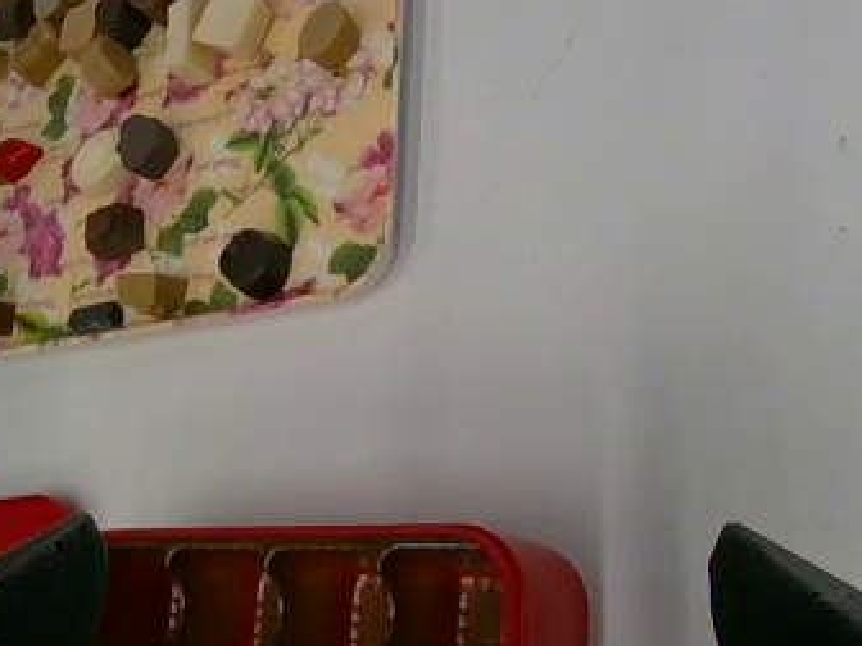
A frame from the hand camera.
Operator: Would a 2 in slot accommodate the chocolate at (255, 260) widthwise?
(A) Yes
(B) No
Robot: (A) Yes
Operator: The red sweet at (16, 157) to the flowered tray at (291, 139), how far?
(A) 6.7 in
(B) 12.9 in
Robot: (A) 6.7 in
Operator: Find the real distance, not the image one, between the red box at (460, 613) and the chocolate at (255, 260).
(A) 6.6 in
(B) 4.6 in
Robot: (A) 6.6 in
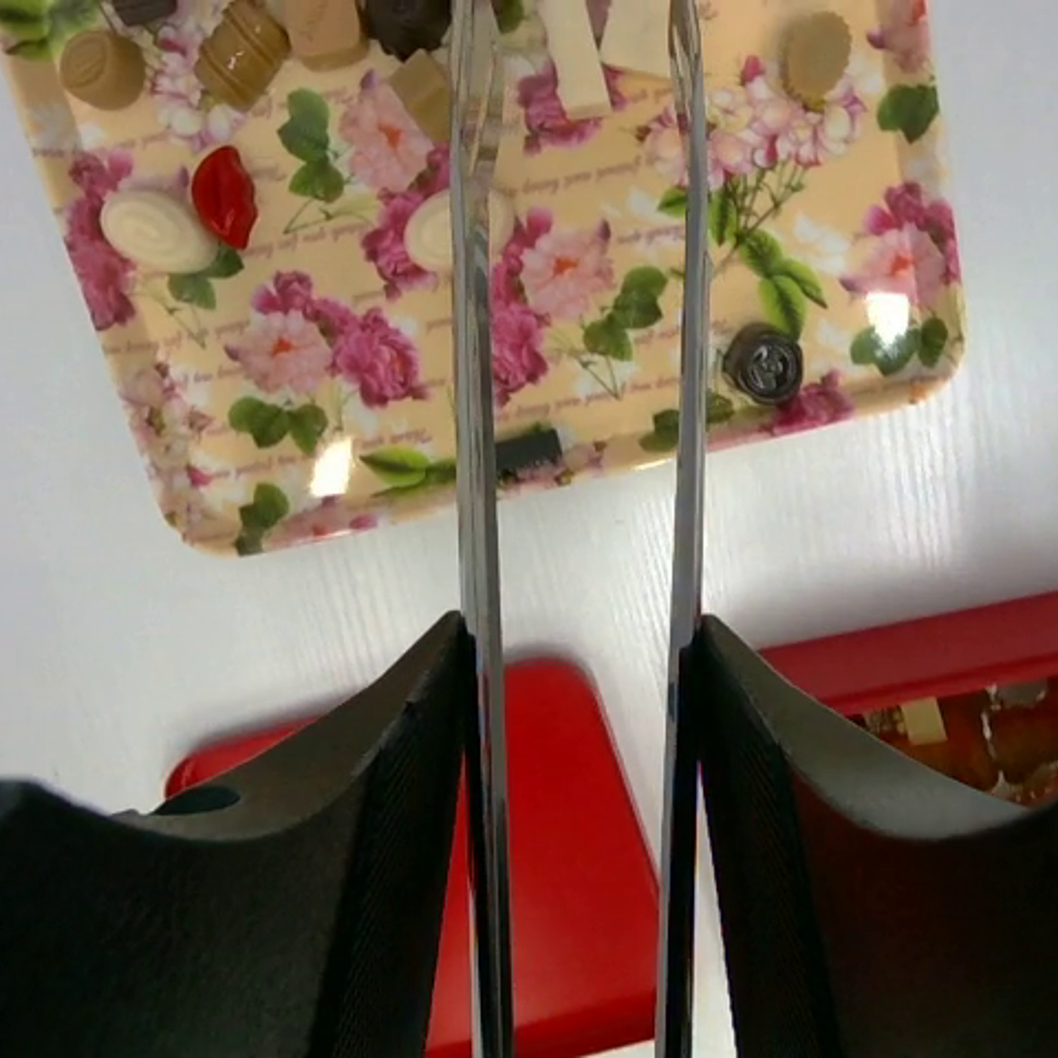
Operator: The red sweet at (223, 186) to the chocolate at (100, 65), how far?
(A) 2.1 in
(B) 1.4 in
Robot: (A) 2.1 in
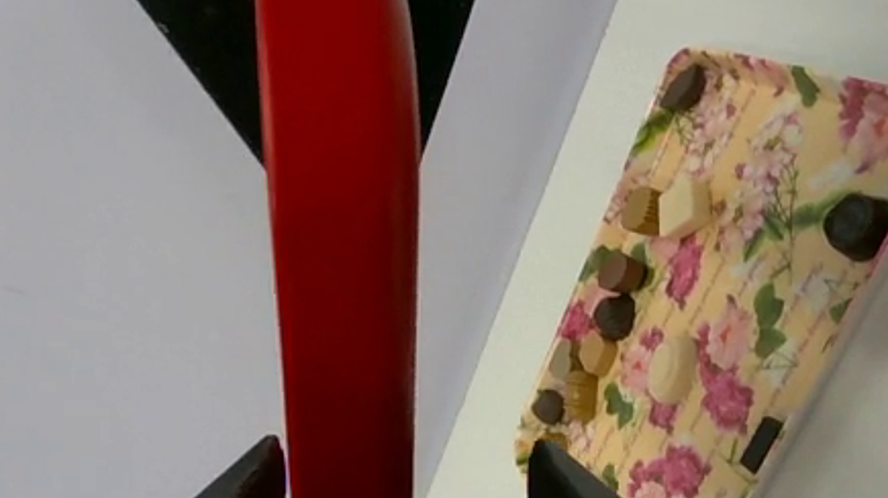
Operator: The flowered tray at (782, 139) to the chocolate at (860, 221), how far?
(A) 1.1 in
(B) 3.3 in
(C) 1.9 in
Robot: (B) 3.3 in
